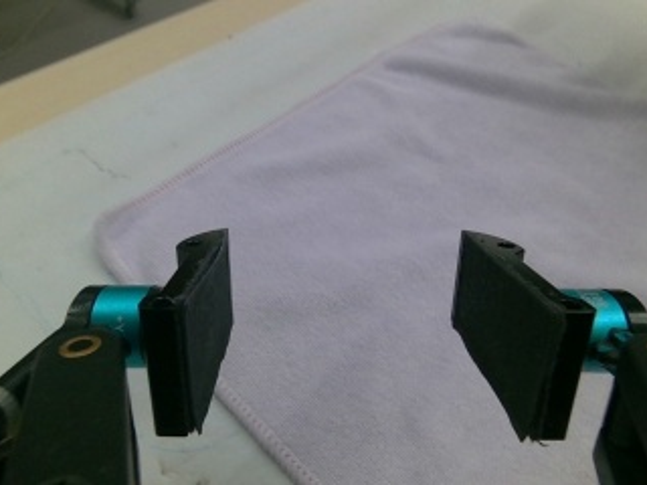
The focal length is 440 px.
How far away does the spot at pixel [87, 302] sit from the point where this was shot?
The camera is 76 millimeters from the spot at pixel [87, 302].
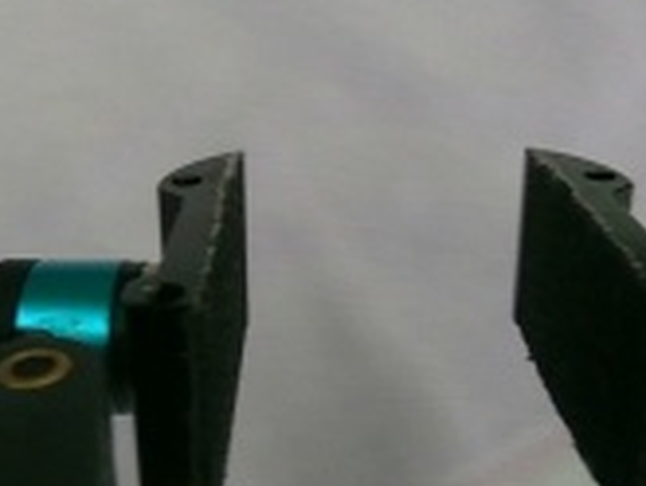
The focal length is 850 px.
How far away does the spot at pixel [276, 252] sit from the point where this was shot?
The camera is 173 millimeters from the spot at pixel [276, 252].
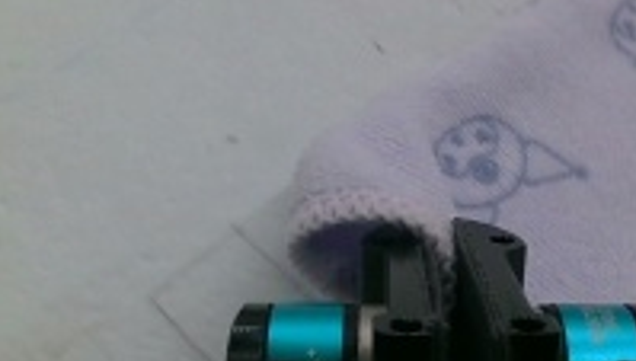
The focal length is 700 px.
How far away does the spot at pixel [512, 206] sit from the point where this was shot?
The camera is 129 millimeters from the spot at pixel [512, 206].
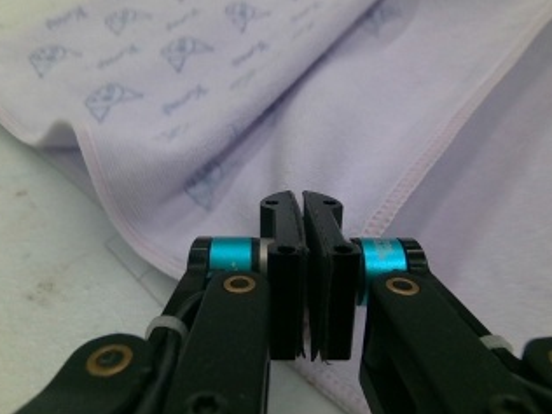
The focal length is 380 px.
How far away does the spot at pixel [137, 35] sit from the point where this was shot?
The camera is 230 millimeters from the spot at pixel [137, 35].
